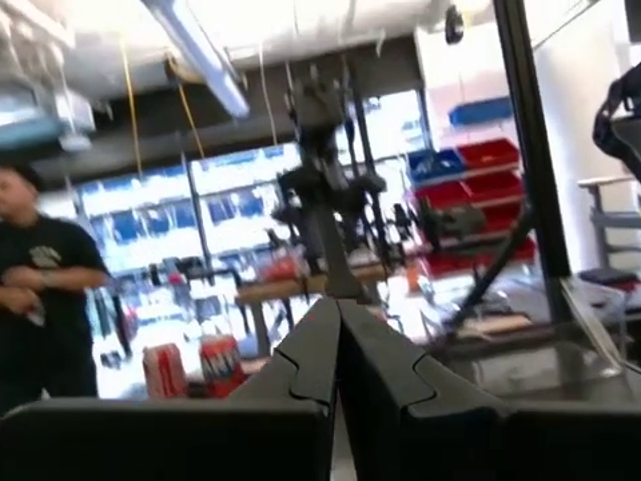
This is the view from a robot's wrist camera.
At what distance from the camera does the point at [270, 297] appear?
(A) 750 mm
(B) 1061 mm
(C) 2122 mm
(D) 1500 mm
C

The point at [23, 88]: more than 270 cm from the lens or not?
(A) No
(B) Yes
B

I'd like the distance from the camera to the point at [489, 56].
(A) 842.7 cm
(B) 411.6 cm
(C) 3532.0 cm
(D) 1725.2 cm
B

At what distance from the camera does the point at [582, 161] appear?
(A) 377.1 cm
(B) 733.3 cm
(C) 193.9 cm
A

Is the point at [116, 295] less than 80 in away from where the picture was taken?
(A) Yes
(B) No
B

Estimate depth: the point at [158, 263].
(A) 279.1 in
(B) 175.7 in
B

